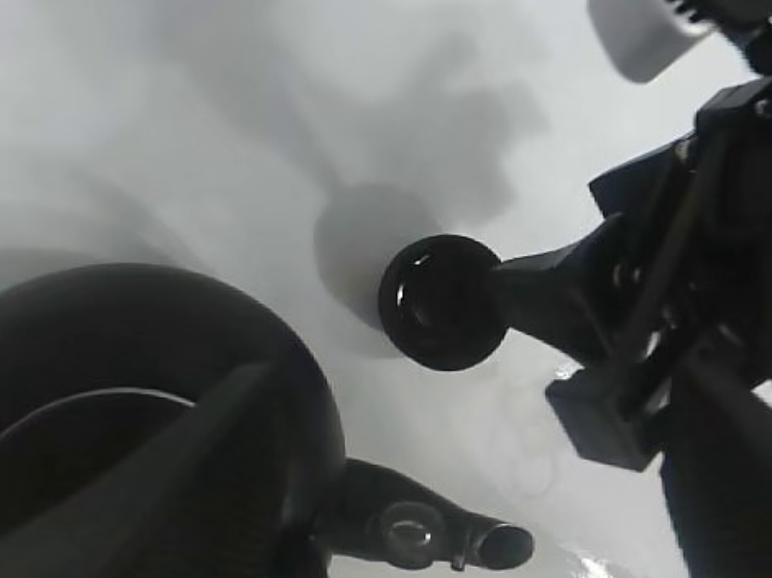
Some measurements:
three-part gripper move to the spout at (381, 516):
left 2.5 cm, down 9.6 cm, forward 8.9 cm
